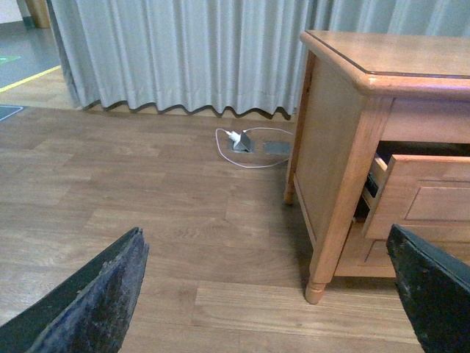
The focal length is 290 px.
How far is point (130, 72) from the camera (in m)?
1.472
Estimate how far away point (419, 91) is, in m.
0.360
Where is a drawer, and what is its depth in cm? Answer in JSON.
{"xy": [421, 179], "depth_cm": 43.9}
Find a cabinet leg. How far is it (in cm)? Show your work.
Position in the image: (313, 292)
Edges: (305, 290), (322, 295)
Size in the image = √((322 - 305)² + (295 - 290)²) = 18 px
True size ≈ 3.7 cm
Distance = focal length × true size / size in the image = 290 × 3.7 / 18 = 59.6 cm
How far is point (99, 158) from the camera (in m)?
1.188
